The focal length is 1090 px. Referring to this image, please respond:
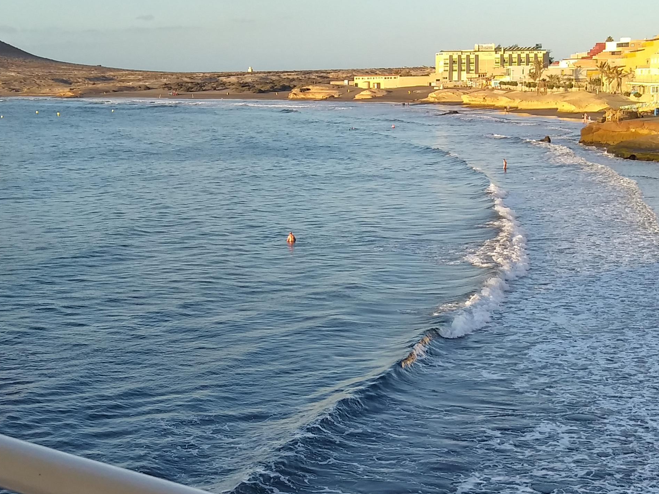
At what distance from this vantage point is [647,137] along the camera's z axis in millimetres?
65850

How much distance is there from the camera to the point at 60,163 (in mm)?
63208

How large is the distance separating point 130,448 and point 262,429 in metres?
1.73

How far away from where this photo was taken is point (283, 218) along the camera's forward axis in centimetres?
3716

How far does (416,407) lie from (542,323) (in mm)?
5890

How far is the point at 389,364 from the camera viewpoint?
17.0m

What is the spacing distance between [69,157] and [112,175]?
13995mm

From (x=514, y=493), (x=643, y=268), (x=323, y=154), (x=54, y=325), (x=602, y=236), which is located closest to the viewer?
(x=514, y=493)

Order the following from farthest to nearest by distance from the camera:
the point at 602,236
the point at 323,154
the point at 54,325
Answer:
the point at 323,154
the point at 602,236
the point at 54,325

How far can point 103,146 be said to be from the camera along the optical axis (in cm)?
7951

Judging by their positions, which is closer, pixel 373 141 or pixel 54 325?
pixel 54 325

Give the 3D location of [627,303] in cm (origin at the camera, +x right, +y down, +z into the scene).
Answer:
(587, 113, 2153)

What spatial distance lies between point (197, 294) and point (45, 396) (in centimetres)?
805

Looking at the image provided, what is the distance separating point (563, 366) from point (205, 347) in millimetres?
5952

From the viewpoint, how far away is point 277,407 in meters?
14.8

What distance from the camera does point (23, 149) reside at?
7496 cm

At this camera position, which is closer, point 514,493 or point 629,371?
point 514,493

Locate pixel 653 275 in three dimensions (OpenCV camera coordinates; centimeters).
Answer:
(735, 66, 2488)

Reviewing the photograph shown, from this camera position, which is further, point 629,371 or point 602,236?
point 602,236

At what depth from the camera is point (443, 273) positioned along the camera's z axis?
25.8 metres

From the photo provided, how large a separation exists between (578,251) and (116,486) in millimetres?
28319

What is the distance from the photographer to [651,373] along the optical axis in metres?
16.2

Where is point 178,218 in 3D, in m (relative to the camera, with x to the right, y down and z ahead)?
(-5.16, -0.93, 37.35)
